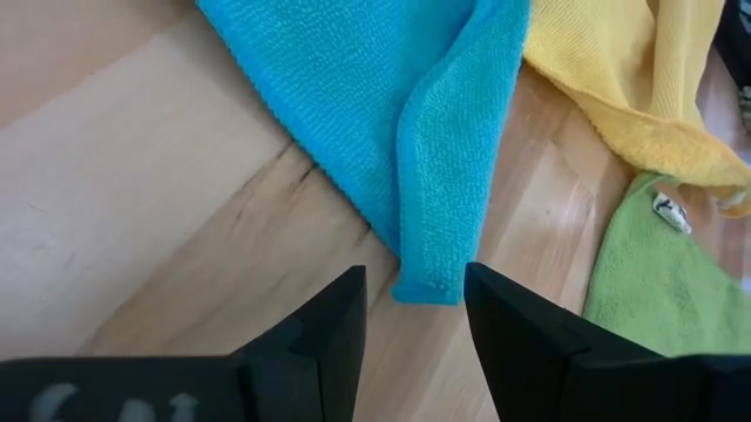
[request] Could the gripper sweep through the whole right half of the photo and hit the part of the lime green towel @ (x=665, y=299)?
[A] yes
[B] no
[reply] A
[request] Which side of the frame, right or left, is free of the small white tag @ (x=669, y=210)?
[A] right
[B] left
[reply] B
